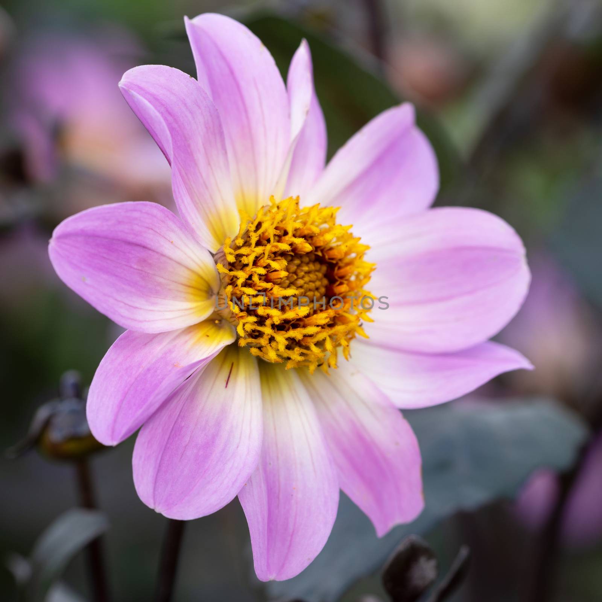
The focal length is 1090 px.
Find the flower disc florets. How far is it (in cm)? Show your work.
Pixel: (295, 285)
Opposite edges: (272, 198), (315, 369)
Size in pixels = sqrt((315 - 272)^2 + (369 - 198)^2) = 176 px
Physical size ≈ 3.0 cm
Depth = focal length * physical size / size in pixels = 1090 * 3.0 / 176 = 18.6 cm
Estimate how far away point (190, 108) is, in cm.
16.8
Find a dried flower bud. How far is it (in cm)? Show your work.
Pixel: (61, 426)
Opposite edges: (45, 454), (80, 379)
Size in pixels = sqrt((80 - 45)^2 + (454 - 379)^2) = 83 px
Physical size ≈ 1.4 cm
Depth = focal length * physical size / size in pixels = 1090 * 1.4 / 83 = 18.4 cm
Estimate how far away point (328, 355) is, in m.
0.192
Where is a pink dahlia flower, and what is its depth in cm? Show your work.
Pixel: (294, 356)
Opposite edges: (234, 23), (319, 549)
Size in pixels = sqrt((319 - 234)^2 + (549 - 23)^2) = 533 px
Physical size ≈ 8.9 cm
Depth = focal length * physical size / size in pixels = 1090 * 8.9 / 533 = 18.2 cm
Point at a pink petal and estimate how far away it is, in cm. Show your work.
Pixel: (289, 481)
Opposite edges: (289, 371), (289, 577)
Size in pixels = 577 - 371 = 206 px
Physical size ≈ 3.3 cm
Depth = focal length * physical size / size in pixels = 1090 * 3.3 / 206 = 17.5 cm
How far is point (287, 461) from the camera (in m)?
0.174
